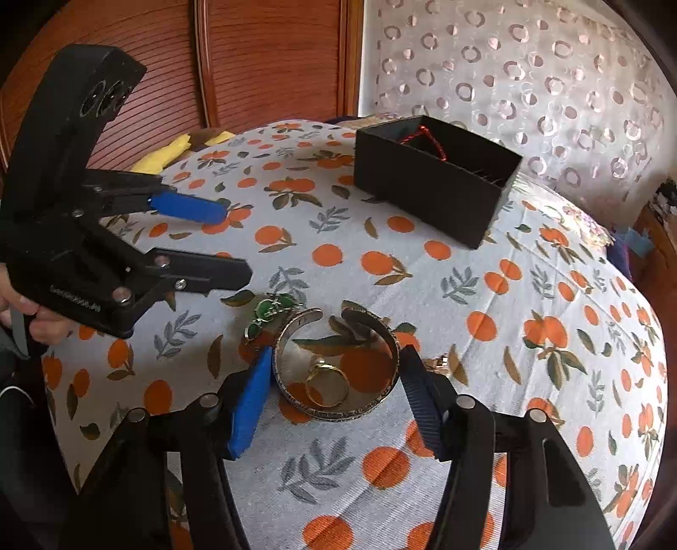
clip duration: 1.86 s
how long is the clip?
1.86 seconds
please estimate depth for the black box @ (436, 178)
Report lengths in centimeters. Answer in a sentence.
Along the camera's viewing axis, the black box @ (436, 178) is 16.6 centimeters out.
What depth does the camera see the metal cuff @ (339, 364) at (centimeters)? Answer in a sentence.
Relative to the camera, the metal cuff @ (339, 364) sits at a depth of 12.6 centimeters.
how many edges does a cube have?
twelve edges
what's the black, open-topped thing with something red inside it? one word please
box
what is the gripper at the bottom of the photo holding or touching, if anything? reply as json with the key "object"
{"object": "metal cuff bracelet"}
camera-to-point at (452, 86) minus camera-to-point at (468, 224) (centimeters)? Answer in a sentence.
In this image, the point at (452, 86) is behind the point at (468, 224) by roughly 117.3 centimeters.
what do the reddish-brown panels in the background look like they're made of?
they seem to be made of wood.
